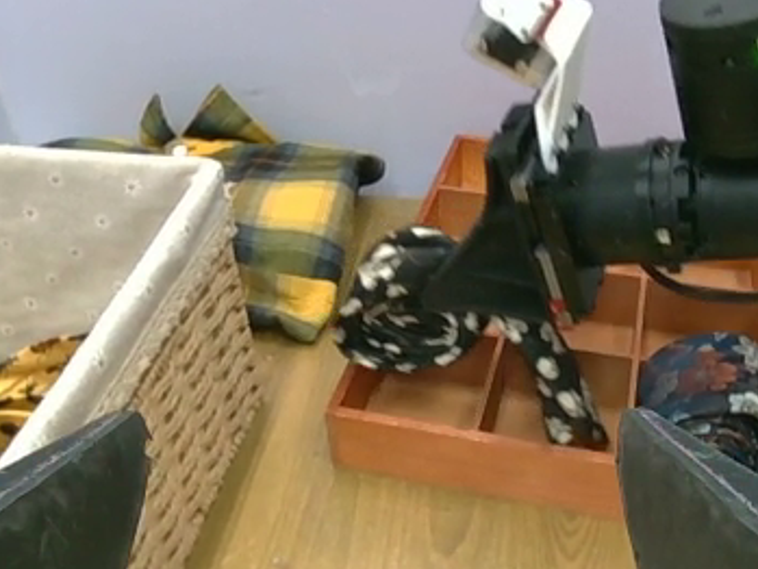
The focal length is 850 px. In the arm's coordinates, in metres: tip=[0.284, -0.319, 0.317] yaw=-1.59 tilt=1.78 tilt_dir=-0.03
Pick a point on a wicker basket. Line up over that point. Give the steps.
Wicker basket: pixel (179, 378)
Going straight down, the gripper lands: below the image
Error right in the image ≈ -0.126 m
Error up in the image ≈ 0.225 m
Image right, in the arm's axes = (cos(yaw), sin(yaw)) = (cos(-1.59), sin(-1.59)) = (-0.019, -1.000)
Image up, in the arm's axes = (-sin(yaw), cos(yaw)) = (1.000, -0.019)
Move = error right × image right + error up × image up = -0.126 × (-0.019, -1.000) + 0.225 × (1.000, -0.019) = (0.227, 0.122) m
New position = tip + move = (0.284, -0.319) + (0.227, 0.122) = (0.511, -0.197) m
Distance to move = √(0.227² + 0.122²) = 0.258 m
Lined up to begin with (within 0.02 m)? 0.258 ≥ 0.02, so no
